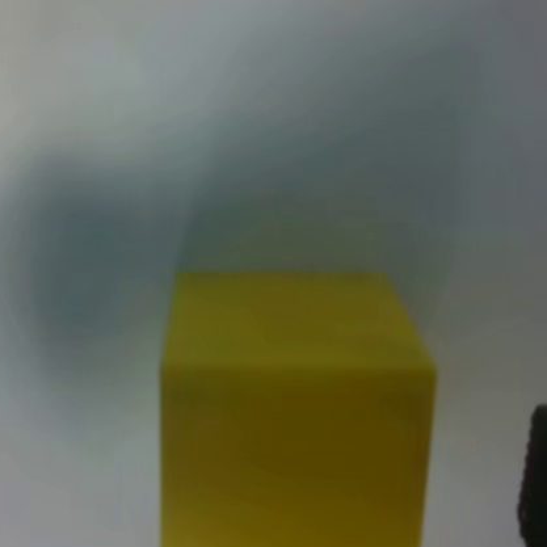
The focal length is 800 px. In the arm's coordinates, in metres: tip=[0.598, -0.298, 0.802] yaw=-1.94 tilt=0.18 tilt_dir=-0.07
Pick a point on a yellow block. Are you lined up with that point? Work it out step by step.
Yellow block: at (297, 408)
Where the gripper would land: (217, 451)
Error right in the picture ≈ 0.011 m
Error up in the picture ≈ 0.008 m
Picture right, in the arm's axes = (cos(yaw), sin(yaw)) = (cos(-1.94), sin(-1.94)) = (-0.361, -0.933)
Picture up, in the arm's axes = (-sin(yaw), cos(yaw)) = (0.933, -0.361)
Move = error right × picture right + error up × picture up = 0.011 × (-0.361, -0.933) + 0.008 × (0.933, -0.361) = (0.003, -0.013) m
Goal = tip + move = (0.598, -0.298) + (0.003, -0.013) = (0.601, -0.311) m
Distance to move = √(0.003² + (-0.013)²) = 0.013 m
Lined up (within 0.02 m)? 0.013 < 0.02, so yes
